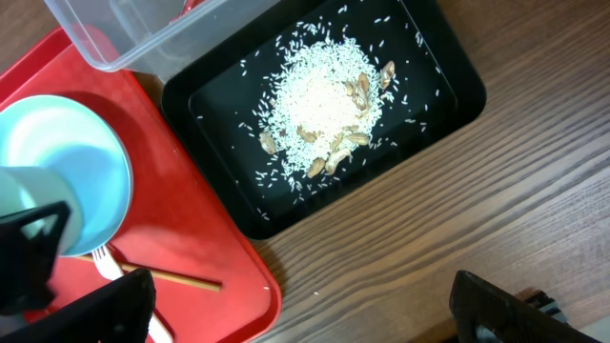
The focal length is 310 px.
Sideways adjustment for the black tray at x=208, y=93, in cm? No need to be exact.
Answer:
left by 10 cm
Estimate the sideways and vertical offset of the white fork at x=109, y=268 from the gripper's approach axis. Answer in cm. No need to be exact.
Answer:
left by 23 cm, down by 19 cm
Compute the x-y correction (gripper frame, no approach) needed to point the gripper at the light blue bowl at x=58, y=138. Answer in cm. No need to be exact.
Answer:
left by 28 cm, down by 4 cm
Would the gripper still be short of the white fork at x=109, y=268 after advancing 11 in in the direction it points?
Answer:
nope
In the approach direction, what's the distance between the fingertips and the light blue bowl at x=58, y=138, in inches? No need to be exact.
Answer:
around 10 in
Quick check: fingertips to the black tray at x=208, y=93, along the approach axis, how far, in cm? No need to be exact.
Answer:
around 27 cm
